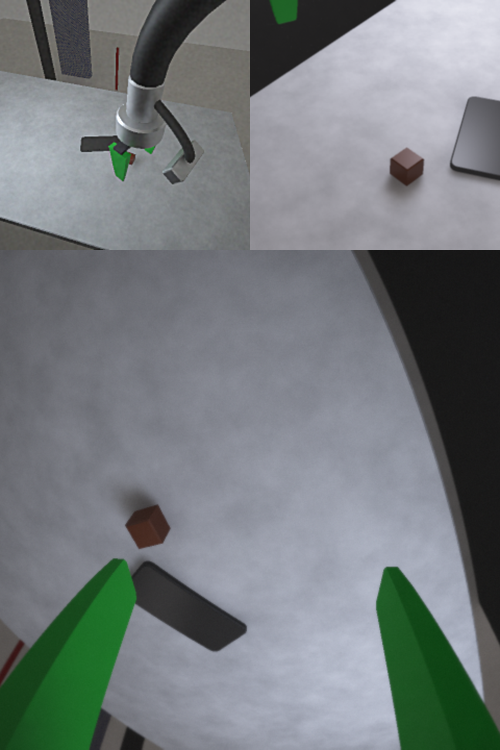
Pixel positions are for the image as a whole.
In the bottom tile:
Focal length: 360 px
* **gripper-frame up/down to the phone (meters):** 0.206 down
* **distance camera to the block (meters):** 0.301
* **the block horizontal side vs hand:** left
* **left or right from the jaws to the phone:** left
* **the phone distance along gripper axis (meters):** 0.184
